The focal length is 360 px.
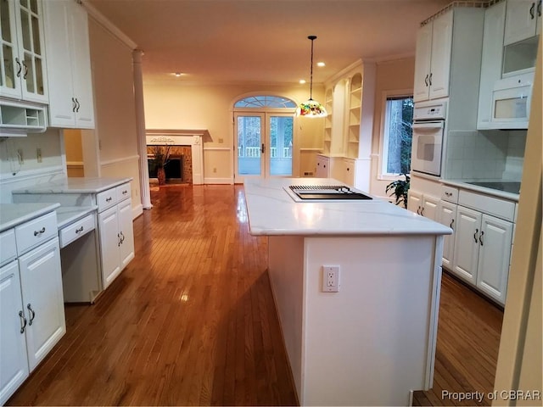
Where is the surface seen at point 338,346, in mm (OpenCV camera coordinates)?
(311, 659, 1669)

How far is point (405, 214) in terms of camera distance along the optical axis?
6.15 feet

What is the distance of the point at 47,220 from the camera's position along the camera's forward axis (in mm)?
2014

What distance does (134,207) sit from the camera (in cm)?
571

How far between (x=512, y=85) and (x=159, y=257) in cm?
362

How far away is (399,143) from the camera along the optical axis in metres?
6.77

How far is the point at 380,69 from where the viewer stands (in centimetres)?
660

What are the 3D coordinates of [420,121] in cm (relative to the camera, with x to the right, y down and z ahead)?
(153, -84, 371)

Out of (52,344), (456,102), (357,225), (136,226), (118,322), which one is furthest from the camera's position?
(136,226)

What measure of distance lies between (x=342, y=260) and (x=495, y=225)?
1.68m

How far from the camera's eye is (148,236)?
15.3ft

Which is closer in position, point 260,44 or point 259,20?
point 259,20

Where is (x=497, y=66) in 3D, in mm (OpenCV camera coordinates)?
(1948, -1180, 3119)

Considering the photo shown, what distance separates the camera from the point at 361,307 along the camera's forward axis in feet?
5.41

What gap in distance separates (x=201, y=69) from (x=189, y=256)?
4970 mm

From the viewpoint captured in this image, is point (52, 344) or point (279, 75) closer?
point (52, 344)

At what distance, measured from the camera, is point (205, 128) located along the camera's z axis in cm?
947

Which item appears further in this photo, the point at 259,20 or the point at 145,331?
the point at 259,20

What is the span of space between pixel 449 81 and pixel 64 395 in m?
3.64

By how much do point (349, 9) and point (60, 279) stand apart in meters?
3.79

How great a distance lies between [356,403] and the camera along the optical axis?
172cm

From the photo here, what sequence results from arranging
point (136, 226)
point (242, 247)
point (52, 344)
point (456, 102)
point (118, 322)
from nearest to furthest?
point (52, 344)
point (118, 322)
point (456, 102)
point (242, 247)
point (136, 226)

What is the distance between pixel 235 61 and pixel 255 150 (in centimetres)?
329
